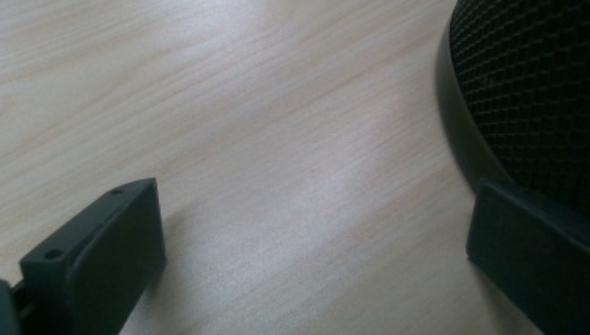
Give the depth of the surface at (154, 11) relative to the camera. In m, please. 0.148 m
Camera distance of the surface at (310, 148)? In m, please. 0.121 m
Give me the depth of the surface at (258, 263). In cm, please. 10.3 cm
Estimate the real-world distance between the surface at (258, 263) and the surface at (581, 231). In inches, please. 3.0 in
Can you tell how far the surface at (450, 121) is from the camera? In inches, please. 5.0 in
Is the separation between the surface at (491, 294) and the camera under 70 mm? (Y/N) N
